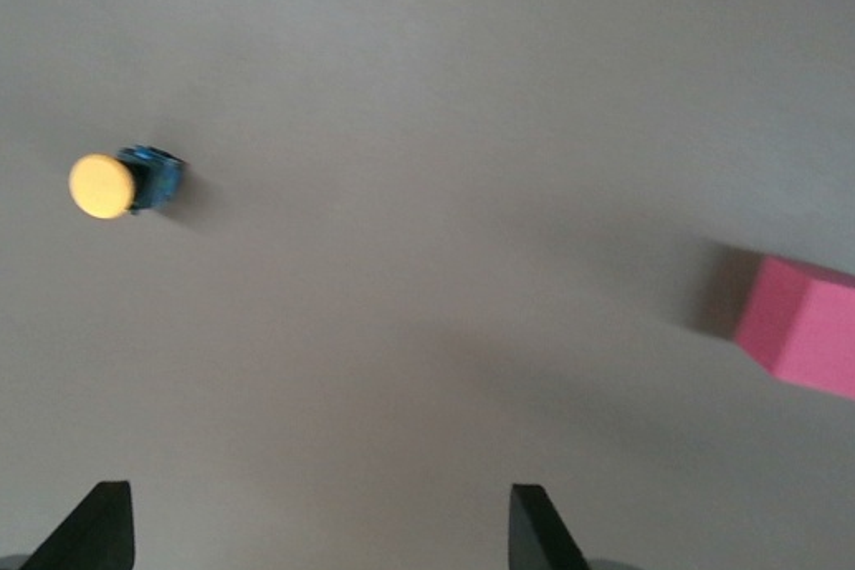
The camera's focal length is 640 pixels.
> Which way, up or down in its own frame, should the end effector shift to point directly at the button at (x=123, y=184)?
up
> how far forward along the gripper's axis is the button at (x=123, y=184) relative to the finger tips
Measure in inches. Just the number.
8.8
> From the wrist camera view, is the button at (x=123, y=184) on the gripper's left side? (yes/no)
yes
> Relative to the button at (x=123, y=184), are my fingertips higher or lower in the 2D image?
lower
